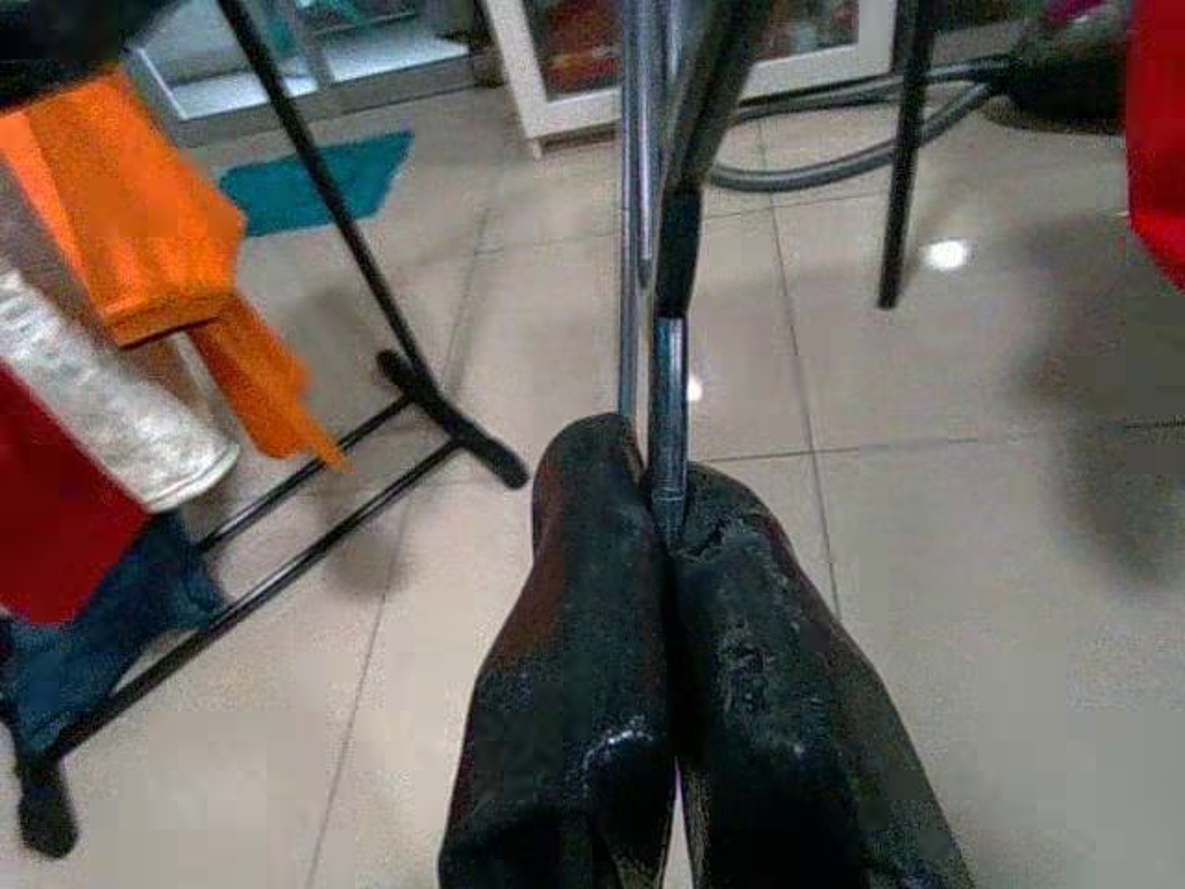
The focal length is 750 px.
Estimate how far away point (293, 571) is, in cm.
99.3
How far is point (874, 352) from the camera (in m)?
0.992
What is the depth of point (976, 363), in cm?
94.2
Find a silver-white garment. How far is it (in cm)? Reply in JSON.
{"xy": [141, 436], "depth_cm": 59.8}
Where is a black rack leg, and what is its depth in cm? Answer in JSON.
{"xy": [919, 56], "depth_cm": 79.0}
